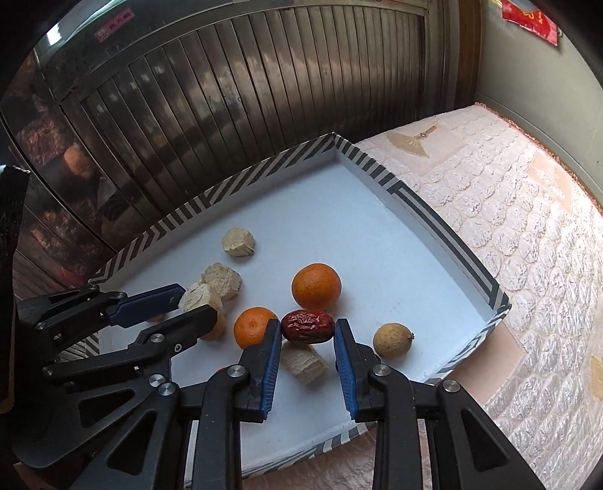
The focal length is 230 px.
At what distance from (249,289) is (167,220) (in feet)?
0.372

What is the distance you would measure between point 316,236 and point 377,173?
0.257 ft

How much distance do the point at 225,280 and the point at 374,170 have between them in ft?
0.507

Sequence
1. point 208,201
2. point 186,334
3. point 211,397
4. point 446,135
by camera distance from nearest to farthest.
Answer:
point 211,397 → point 186,334 → point 208,201 → point 446,135

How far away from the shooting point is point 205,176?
0.978 ft

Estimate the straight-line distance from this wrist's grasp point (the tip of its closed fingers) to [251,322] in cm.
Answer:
3.6

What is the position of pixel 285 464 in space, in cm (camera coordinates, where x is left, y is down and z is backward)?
(0.9, 10.4, -8.9)

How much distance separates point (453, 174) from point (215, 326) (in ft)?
0.919

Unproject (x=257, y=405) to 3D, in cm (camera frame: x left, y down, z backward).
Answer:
(1.5, 4.5, -6.6)

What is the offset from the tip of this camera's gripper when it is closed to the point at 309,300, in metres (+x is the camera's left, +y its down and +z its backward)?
(-0.003, -0.016, -0.014)

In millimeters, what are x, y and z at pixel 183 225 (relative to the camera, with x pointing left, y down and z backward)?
(123, -42, -214)

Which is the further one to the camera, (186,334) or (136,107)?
(136,107)

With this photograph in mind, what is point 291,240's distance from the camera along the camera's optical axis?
0.197m

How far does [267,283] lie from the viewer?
0.596 ft

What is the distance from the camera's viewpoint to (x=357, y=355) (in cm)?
8.8

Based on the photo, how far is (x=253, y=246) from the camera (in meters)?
0.196

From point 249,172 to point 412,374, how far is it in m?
0.217

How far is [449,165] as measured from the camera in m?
0.217

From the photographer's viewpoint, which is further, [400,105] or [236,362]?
[400,105]

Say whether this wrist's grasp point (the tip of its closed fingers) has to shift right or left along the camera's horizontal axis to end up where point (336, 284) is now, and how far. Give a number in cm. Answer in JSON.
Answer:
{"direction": "right", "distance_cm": 2.0}

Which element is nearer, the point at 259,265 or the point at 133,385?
the point at 133,385

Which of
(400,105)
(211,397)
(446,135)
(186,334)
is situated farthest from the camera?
(400,105)

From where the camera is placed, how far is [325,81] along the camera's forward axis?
27.9cm

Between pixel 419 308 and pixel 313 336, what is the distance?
85 millimetres

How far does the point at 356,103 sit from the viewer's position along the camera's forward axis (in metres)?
0.341

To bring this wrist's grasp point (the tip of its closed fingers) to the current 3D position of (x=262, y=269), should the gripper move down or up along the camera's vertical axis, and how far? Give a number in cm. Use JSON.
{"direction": "up", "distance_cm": 3.5}

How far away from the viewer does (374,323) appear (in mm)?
152
